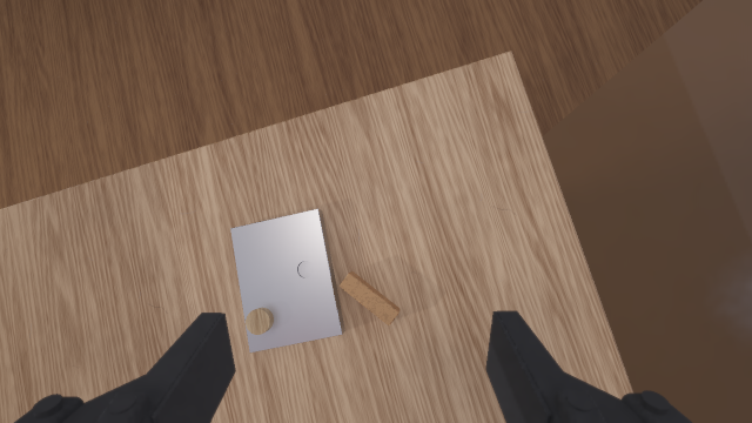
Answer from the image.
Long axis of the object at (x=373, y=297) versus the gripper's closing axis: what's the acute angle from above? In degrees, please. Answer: 38°
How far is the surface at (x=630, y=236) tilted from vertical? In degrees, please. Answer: 0°
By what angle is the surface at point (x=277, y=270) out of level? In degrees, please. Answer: 0°
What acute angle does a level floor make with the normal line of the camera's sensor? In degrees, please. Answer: 82°
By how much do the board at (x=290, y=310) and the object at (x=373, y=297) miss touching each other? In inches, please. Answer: 0.3 in
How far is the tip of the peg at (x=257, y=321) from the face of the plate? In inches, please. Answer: 0.4 in
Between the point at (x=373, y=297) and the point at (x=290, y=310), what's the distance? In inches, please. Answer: 3.2 in
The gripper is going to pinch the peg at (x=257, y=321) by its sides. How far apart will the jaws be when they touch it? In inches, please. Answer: 0.9 in
